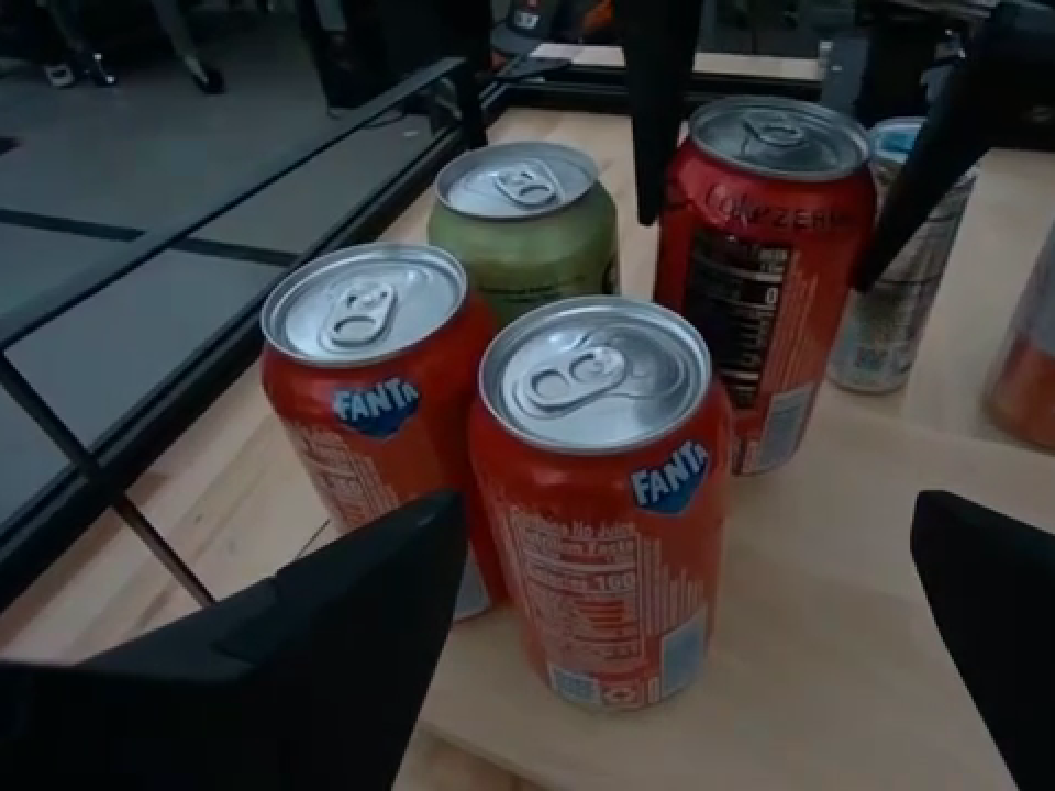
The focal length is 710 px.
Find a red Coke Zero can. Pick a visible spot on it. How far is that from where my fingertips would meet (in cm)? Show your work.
Where the fingertips would meet: at (699, 527), depth ≈ 11.0 cm
Red Coke Zero can: at (772, 264), depth ≈ 20.8 cm
Ahead = object depth − fingertip depth = 20.8 − 11.0 = 9.8 cm
Right of the fingertips ≈ 3.0 cm
Down from the fingertips ≈ -5.9 cm
Straight-line distance = √(ahead² + right² + down²) = √(9.8² + 3.0² + (-5.9)²) = 11.8 cm
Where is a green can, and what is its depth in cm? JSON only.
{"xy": [524, 220], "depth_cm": 22.4}
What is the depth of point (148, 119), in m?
2.775
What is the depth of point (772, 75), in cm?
71.6
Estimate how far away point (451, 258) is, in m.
0.204
